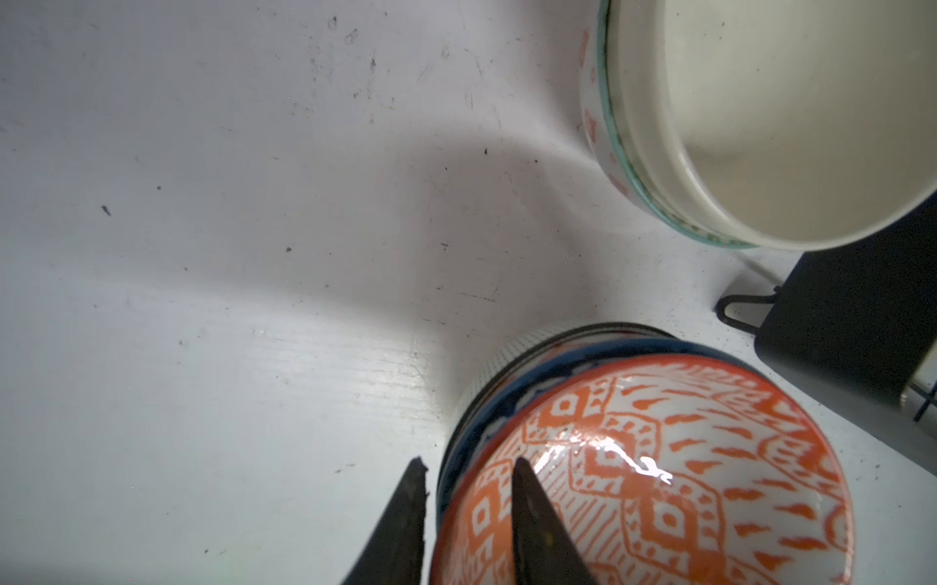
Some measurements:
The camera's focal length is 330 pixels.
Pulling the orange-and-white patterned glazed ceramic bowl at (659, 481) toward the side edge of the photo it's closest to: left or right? Right
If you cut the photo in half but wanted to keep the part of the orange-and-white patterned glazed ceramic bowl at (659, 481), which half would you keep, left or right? Right
